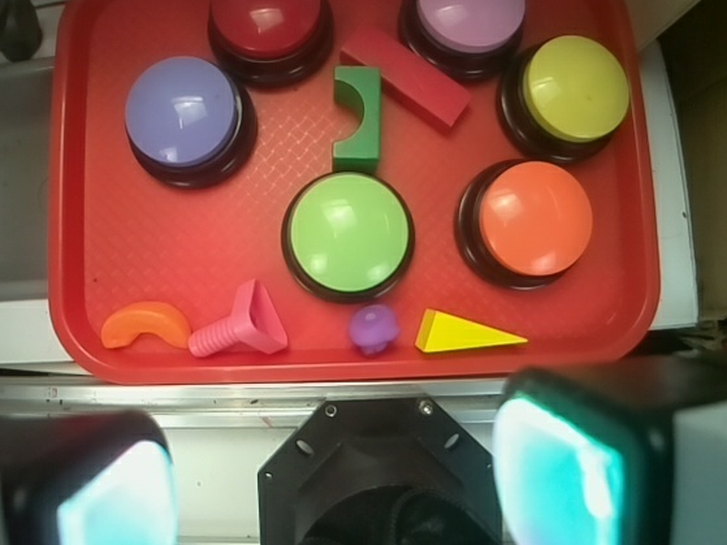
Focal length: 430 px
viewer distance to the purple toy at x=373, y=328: 0.268 metres.
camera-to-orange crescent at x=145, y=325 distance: 0.262 metres.
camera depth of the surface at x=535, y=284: 0.285 metres.
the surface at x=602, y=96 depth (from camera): 0.280 metres.
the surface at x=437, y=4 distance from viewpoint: 0.275 metres.
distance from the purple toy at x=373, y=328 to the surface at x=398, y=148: 0.124 metres.
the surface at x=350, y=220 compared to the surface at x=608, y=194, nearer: The surface at x=350, y=220.
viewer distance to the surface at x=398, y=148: 0.296 metres.
